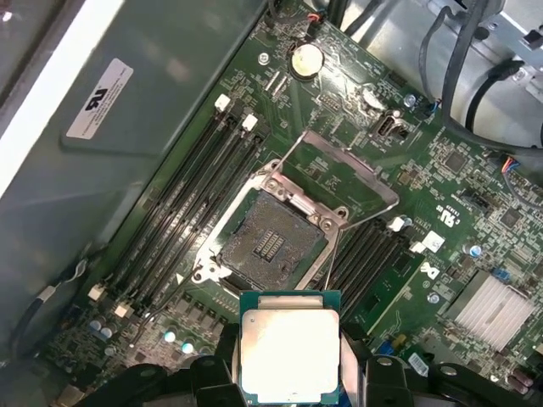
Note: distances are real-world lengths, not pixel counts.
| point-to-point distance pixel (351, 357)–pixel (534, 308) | 20.8 cm |
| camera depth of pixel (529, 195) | 23.7 cm |
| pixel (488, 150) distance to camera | 23.2 cm |
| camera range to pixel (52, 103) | 7.6 cm |
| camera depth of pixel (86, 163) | 13.3 cm |
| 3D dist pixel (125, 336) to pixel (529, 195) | 30.7 cm |
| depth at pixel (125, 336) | 24.1 cm |
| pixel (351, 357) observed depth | 12.7 cm |
